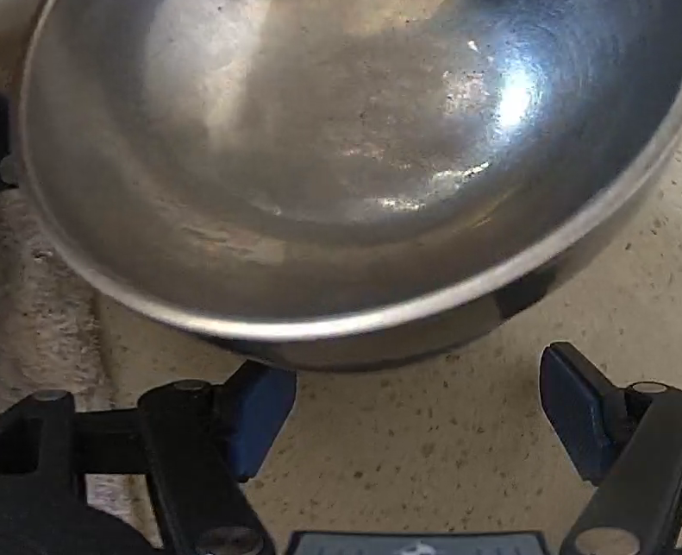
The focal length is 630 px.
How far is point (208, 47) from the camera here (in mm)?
132

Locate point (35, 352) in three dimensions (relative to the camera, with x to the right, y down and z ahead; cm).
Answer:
(-9.1, 2.4, 17.5)

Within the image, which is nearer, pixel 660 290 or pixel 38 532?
pixel 38 532

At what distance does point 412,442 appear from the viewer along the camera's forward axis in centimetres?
16.6

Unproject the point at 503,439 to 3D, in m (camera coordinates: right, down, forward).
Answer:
(0.042, 0.044, 0.163)

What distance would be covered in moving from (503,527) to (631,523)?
0.11 meters

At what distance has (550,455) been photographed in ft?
0.53

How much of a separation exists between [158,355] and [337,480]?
0.06 m

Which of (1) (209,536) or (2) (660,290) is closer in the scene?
(1) (209,536)

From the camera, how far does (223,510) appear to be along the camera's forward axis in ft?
0.22

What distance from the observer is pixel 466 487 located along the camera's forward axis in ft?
0.53

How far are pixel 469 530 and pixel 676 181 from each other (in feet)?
0.39

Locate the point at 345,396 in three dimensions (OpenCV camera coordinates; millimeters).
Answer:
(1, 32, 171)

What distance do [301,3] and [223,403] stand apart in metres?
0.09

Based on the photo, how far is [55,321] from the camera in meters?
0.18

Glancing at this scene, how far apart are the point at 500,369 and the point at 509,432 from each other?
0.056 feet

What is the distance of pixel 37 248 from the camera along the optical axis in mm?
184

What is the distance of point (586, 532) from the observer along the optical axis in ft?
0.19

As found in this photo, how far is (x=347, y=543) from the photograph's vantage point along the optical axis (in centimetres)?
6.0
